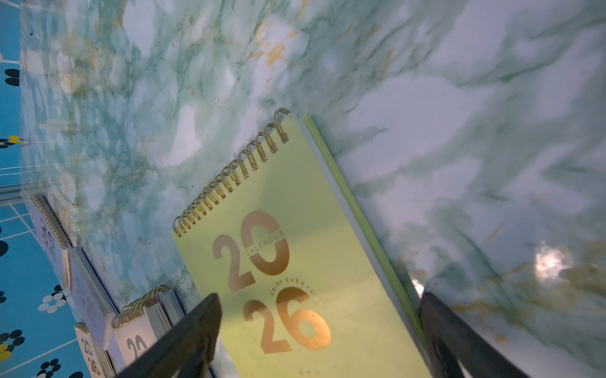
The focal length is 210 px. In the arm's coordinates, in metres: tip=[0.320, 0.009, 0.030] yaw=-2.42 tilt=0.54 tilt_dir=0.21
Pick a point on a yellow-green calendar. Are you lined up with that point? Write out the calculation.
Yellow-green calendar: pixel (278, 246)
Where the gripper would land: (330, 283)
Offset right in the picture ~ -0.033 m
Offset up in the picture ~ 0.011 m
Picture right, in the arm's axes = (cos(yaw), sin(yaw)) = (cos(-2.42), sin(-2.42)) = (-0.751, -0.661)
Picture up, in the arm's axes = (-sin(yaw), cos(yaw)) = (0.661, -0.751)
Move = offset right * picture right + offset up * picture up = -0.033 * (-0.751, -0.661) + 0.011 * (0.661, -0.751) = (0.032, 0.014) m
Target = tip + move = (0.320, 0.009) + (0.032, 0.014) = (0.352, 0.023) m
Length of the move = sqrt(0.032**2 + 0.014**2) = 0.035 m
Lined up (within 0.02 m)? 0.035 >= 0.02, so no
